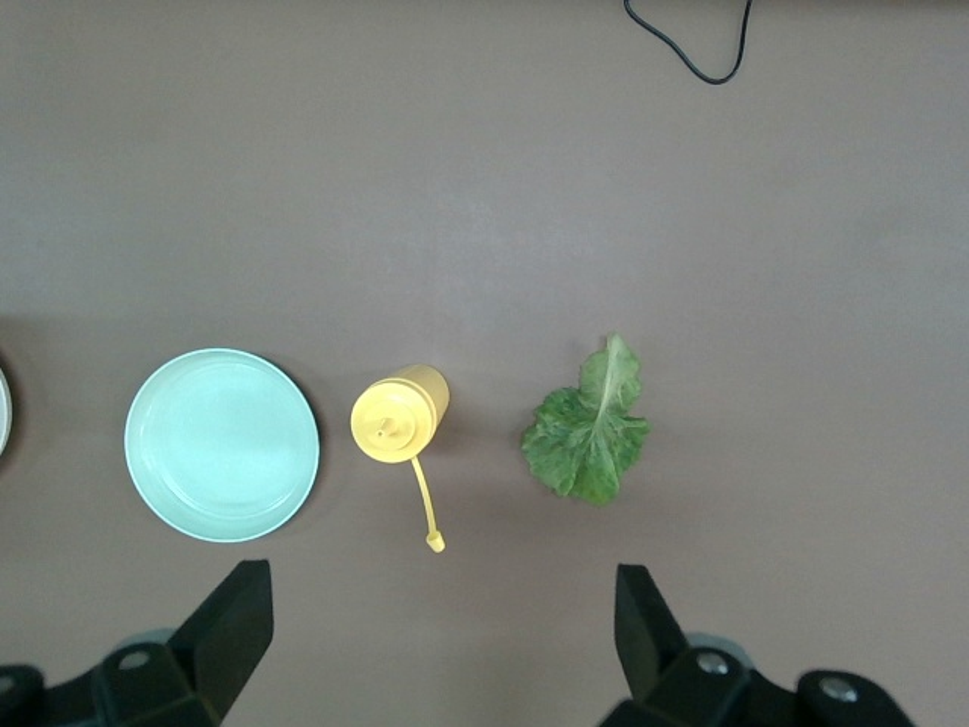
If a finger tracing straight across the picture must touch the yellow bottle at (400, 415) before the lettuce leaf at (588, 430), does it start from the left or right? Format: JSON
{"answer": "left"}
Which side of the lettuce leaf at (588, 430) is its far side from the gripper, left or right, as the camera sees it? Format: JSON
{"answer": "right"}
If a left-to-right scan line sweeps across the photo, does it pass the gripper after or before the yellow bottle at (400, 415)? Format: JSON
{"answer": "after"}
